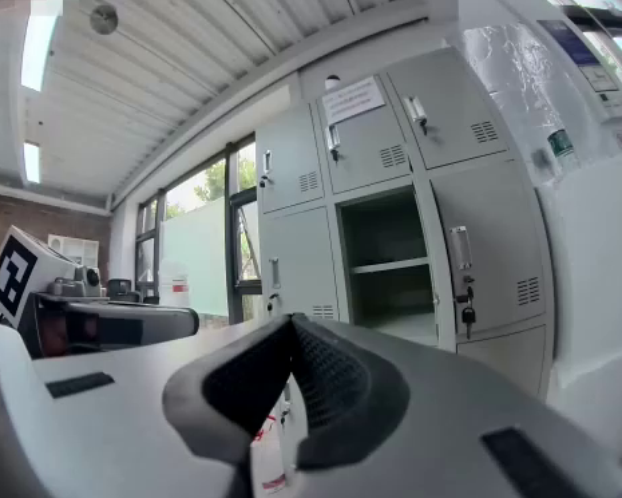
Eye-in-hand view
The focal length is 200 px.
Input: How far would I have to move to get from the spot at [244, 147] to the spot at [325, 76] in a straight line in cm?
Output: 118
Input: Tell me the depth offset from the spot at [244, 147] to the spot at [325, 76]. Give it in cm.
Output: -78
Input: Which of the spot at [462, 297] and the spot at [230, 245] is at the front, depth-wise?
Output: spot at [462, 297]
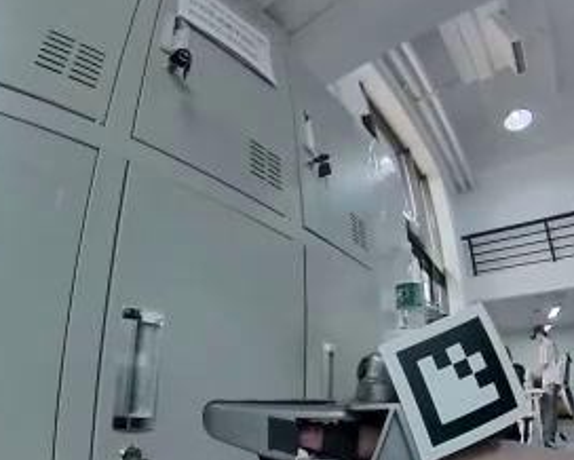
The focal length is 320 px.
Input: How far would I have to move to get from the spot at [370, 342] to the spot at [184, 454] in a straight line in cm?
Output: 45
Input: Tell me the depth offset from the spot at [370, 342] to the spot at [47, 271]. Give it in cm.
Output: -42
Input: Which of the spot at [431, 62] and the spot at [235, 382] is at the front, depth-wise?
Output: spot at [235, 382]
